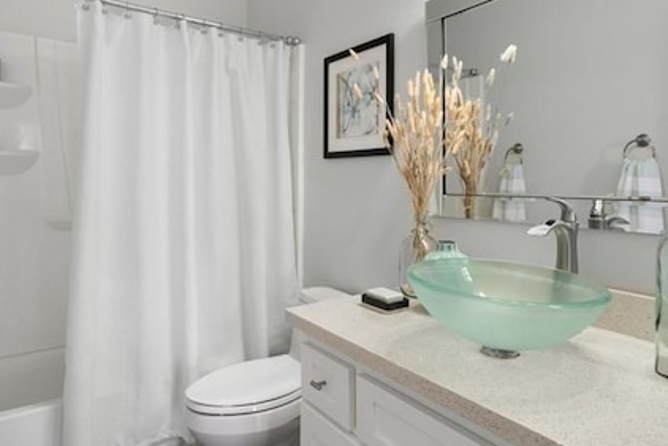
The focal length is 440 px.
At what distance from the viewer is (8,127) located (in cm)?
216

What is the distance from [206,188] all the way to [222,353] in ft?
2.40

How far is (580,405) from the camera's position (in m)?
0.72

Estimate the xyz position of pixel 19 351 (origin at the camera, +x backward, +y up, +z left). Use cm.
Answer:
(-226, -61, 151)

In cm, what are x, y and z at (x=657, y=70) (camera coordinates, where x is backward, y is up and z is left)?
(-96, 35, -75)

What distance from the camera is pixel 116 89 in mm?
1735

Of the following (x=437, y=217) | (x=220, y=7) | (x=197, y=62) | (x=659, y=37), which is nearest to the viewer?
(x=659, y=37)

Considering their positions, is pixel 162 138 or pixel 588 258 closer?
pixel 588 258

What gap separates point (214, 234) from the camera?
1.96 m

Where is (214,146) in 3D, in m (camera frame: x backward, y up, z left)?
(-1.92, 0.34, 0.52)

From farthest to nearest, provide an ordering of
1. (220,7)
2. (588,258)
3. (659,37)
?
1. (220,7)
2. (588,258)
3. (659,37)

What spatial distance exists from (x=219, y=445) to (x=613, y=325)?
49.1 inches

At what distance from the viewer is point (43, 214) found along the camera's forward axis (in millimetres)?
2279

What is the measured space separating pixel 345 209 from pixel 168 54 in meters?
1.00

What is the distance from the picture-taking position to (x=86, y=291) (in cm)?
167

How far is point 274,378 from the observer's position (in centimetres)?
171

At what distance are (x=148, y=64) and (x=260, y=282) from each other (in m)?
1.05

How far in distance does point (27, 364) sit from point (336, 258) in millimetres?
1600

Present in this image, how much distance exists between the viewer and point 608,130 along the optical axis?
3.49 feet

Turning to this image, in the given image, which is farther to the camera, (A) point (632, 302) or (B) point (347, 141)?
(B) point (347, 141)

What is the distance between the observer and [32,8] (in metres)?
2.16

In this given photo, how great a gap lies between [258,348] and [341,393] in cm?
112

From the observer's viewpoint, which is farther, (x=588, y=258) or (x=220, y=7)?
(x=220, y=7)
